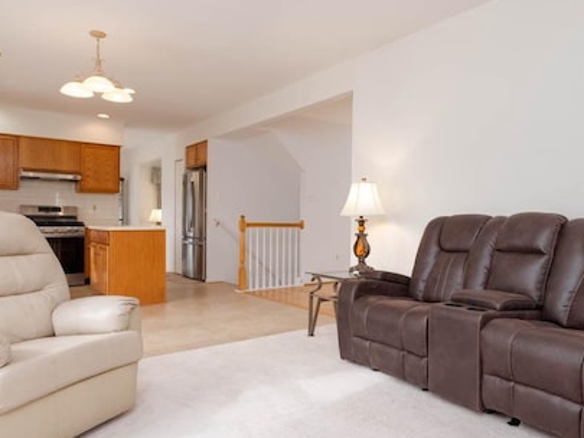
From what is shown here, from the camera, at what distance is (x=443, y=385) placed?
240 cm

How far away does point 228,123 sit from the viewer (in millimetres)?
6548

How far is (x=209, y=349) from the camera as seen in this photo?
343cm

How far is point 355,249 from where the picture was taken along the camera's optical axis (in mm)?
4002

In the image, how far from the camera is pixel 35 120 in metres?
6.72

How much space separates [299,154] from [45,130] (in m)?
3.72

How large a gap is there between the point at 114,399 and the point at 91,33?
3.06 m

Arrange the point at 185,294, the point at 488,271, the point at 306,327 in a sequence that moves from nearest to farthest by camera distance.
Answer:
the point at 488,271 → the point at 306,327 → the point at 185,294

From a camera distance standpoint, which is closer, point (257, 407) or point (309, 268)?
point (257, 407)

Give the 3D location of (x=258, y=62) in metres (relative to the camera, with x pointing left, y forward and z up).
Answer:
(0.33, 4.57, 1.55)

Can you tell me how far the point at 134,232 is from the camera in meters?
5.26

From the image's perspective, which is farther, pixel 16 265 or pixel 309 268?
pixel 309 268

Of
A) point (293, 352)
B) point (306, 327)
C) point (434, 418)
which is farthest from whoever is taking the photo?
point (306, 327)

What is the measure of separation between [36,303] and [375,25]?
311 cm

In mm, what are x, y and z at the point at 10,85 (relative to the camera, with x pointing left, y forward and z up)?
(3313, 5488, 1569)

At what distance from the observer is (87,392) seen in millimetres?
2032

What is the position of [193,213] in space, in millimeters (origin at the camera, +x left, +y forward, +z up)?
(1558, 7325, 76)

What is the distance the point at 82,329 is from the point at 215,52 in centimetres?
292

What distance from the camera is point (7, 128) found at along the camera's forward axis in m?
6.51

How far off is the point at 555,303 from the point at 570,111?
124cm

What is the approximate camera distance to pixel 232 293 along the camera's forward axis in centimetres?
605

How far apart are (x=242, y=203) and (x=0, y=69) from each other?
3649mm

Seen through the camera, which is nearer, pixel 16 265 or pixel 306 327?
pixel 16 265
